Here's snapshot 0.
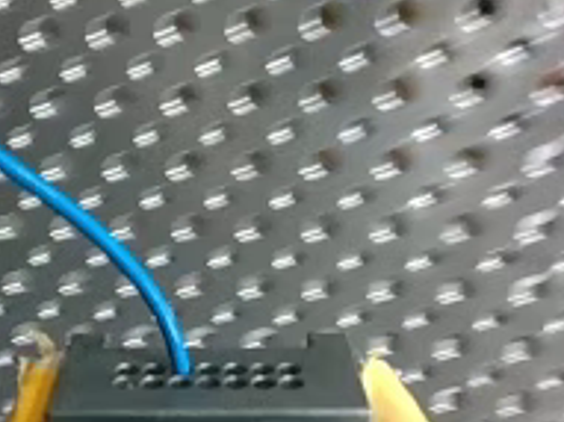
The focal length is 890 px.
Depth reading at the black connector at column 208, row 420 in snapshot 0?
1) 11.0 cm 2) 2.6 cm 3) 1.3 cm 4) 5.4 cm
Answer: 1
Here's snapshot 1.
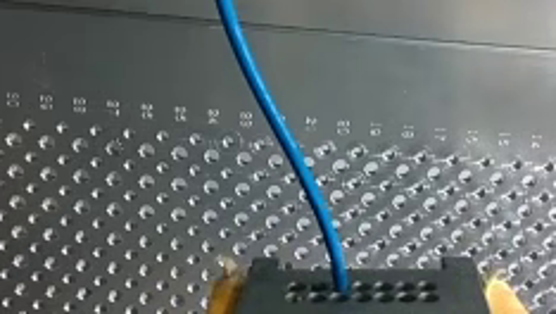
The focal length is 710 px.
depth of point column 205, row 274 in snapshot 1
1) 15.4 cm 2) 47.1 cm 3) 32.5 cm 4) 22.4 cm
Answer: 2
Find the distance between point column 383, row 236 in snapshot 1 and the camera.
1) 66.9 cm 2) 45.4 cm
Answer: 2
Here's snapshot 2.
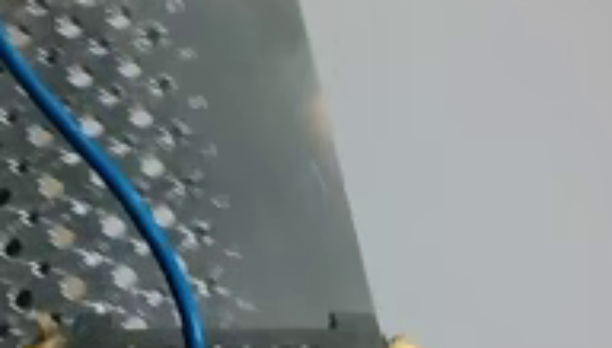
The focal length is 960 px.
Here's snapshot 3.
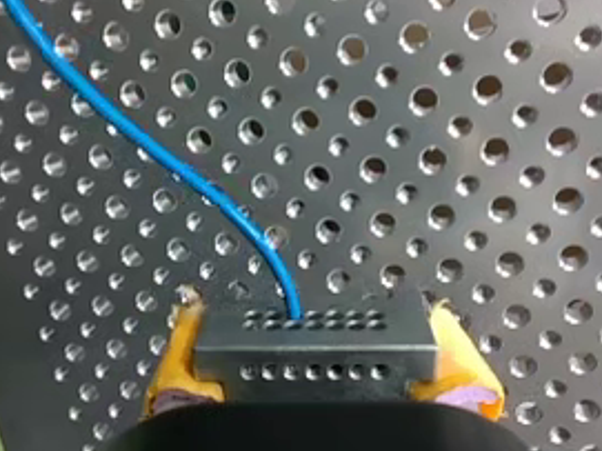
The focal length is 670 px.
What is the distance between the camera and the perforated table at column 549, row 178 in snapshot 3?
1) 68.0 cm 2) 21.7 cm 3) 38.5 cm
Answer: 2
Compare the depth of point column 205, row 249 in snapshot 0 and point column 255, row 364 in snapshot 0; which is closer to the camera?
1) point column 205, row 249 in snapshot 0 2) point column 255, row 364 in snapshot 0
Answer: 2
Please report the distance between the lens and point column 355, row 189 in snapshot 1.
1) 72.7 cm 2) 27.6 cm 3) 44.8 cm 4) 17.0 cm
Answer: 3
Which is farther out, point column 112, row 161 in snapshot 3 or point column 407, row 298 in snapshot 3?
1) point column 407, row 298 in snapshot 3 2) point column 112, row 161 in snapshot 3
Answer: 2
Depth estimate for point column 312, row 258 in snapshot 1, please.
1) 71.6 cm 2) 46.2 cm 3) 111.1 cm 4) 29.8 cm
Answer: 2
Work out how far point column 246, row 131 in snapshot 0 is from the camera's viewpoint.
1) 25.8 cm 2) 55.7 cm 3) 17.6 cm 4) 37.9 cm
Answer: 1
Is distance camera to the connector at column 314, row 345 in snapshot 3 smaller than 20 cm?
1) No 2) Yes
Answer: 2
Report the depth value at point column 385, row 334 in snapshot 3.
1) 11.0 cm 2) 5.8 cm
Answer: 1
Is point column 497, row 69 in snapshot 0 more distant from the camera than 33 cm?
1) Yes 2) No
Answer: 2
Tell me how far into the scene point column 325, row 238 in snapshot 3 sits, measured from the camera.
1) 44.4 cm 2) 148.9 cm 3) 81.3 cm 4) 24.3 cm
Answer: 4
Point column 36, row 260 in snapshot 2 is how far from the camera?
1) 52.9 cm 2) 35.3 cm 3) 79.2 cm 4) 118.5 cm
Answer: 2
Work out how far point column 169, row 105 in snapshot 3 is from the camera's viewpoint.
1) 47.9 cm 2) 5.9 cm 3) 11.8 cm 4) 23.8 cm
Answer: 4
